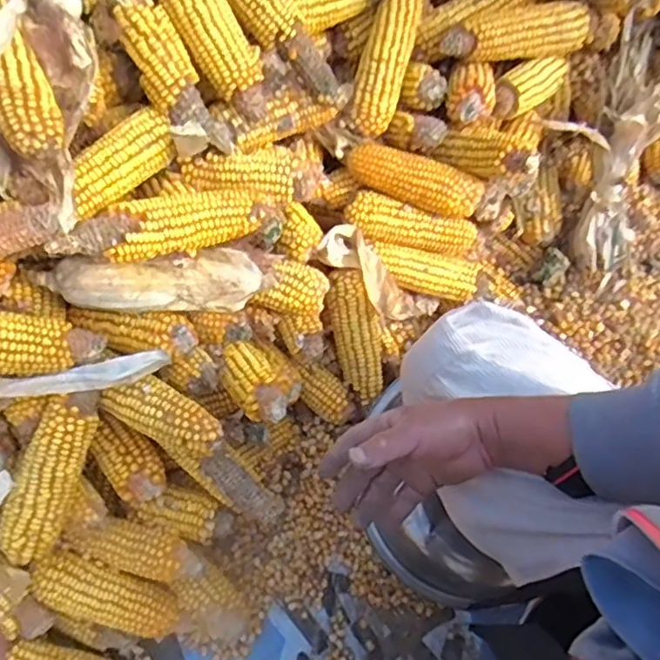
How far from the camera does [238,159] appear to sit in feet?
2.017

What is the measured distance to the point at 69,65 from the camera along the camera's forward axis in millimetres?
506

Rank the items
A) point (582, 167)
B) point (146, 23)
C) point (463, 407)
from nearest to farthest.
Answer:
1. point (463, 407)
2. point (146, 23)
3. point (582, 167)

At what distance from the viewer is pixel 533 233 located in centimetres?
79.9

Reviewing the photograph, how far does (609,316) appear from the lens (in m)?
0.757

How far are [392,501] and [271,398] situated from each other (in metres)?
0.164

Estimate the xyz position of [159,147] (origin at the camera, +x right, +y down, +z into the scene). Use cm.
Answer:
(-15.7, -16.8, 57.4)

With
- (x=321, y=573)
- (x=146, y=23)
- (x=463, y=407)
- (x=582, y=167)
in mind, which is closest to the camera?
(x=463, y=407)

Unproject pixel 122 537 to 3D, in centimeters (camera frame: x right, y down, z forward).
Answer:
(-20.5, 20.5, 61.6)

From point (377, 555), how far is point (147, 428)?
0.980 feet

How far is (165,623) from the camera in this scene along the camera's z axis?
0.628 m

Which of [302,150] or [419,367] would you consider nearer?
[419,367]

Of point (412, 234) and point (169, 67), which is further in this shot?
point (412, 234)

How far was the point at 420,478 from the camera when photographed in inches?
20.40

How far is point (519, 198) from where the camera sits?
2.615ft

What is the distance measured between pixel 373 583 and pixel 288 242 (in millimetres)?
390

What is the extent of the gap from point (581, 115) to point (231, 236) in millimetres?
494

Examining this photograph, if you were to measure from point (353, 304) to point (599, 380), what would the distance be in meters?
0.269

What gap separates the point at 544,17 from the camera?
0.689 meters

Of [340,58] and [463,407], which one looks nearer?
[463,407]

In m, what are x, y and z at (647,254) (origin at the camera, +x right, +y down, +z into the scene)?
(0.418, -0.099, 0.821)

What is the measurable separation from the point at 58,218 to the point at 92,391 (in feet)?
0.572

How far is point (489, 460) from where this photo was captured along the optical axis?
0.478 metres
